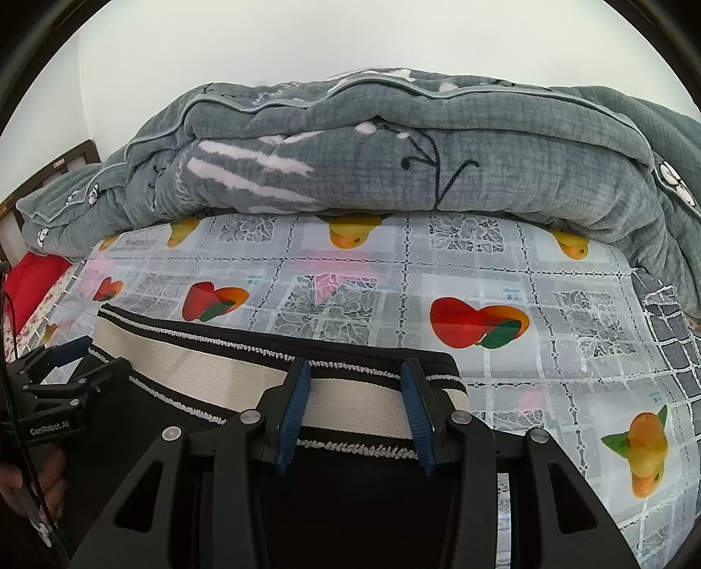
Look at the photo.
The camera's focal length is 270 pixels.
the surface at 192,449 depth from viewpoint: 6.2 cm
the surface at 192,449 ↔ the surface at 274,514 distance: 4.8 cm
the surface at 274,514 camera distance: 7.9 cm
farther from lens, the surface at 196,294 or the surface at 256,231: The surface at 256,231
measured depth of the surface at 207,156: 25.0 cm
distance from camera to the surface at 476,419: 7.4 cm
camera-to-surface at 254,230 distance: 28.9 cm
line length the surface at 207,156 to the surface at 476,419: 34.3 cm
